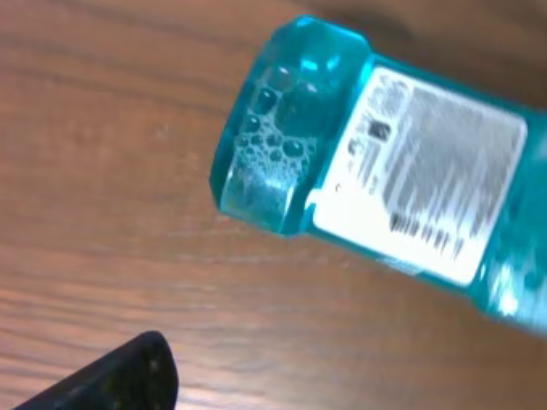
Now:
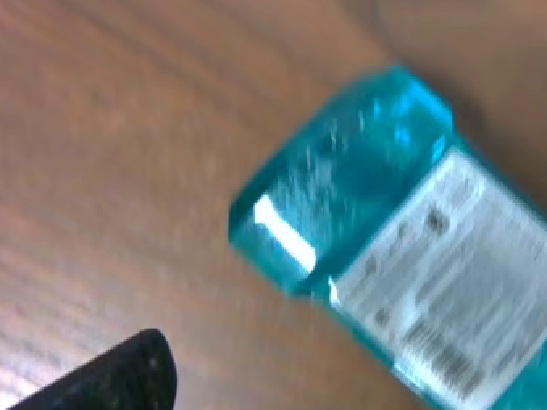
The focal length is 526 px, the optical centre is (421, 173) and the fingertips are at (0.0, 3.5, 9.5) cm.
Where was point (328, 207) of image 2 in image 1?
[283, 151]
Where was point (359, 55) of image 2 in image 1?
[280, 18]
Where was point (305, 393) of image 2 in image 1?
[339, 314]
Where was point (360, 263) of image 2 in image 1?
[327, 187]
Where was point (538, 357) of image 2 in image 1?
[505, 210]
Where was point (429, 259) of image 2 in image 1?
[382, 162]
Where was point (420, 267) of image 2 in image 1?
[377, 171]
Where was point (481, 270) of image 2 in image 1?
[431, 155]
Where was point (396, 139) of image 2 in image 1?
[319, 75]
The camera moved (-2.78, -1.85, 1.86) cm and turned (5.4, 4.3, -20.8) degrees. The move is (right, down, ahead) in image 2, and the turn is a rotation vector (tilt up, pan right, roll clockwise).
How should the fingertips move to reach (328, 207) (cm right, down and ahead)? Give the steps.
Match in image 1: (283, 151)
Lens distortion: small
Corrected for the turn = (283, 151) rotated by (-5.4, -4.3, 20.8) degrees = (250, 144)
Shift in x = 250 - 328 = -78 px
Pixels from centre = 250 - 421 = -171 px
Depth = (focal length * move right - pixels from centre * move ahead) / shift = (526 * (-2.78) - (-171) * 1.86) / (-78) = (-1462.28 - (-318.06)) / (-78) = -1144.22 / (-78) = 14.7 cm
Right of the camera = (x - centre x) * depth / focal length = (328 - 421) * 14.7 / 526 = -2.6 cm
Down from the camera = (y - centre y) * depth / focal length = (207 - 173) * 14.7 / 526 = 1.0 cm
From the fingertips = (right, down, depth) - fingertips = (-2.6, 1.0, 14.7) - (0.0, 3.5, 9.5) = (-2.6, -2.5, 5.2) cm
Between the fingers? no
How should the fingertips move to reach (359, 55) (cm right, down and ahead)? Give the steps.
Match in image 1: (280, 18)
Lens distortion: small
Corrected for the turn = (280, 18) rotated by (-5.4, -4.3, 20.8) degrees = (298, 21)
Shift in x = 298 - 359 = -61 px
Pixels from centre = 298 - 421 = -123 px
Depth = (focal length * move right - pixels from centre * move ahead) / shift = (526 * (-2.78) - (-123) * 1.86) / (-61) = (-1462.28 - (-228.78)) / (-61) = -1233.5 / (-61) = 20.2 cm
Right of the camera = (x - centre x) * depth / focal length = (359 - 421) * 20.2 / 526 = -2.4 cm
Down from the camera = (y - centre y) * depth / focal length = (55 - 173) * 20.2 / 526 = -4.5 cm
From the fingertips = (right, down, depth) - fingertips = (-2.4, -4.5, 20.2) - (0.0, 3.5, 9.5) = (-2.4, -8.0, 10.7) cm
Between the fingers? no
